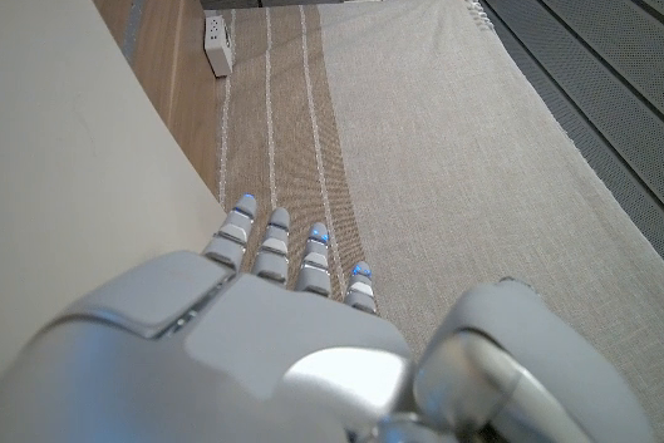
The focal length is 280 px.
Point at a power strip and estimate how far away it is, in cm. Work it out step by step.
Position in the image: (220, 44)
Endpoints: (213, 17), (221, 77)
Span in pixels = sqrt((221 - 213)^2 + (77 - 17)^2) = 61 px
Real span: about 15.3 cm
Distance = focal length * real span / span in pixels = 280 * 15.3 / 61 = 70.2 cm
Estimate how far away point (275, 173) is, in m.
0.62
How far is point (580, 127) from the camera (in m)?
1.03
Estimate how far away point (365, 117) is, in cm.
69.7
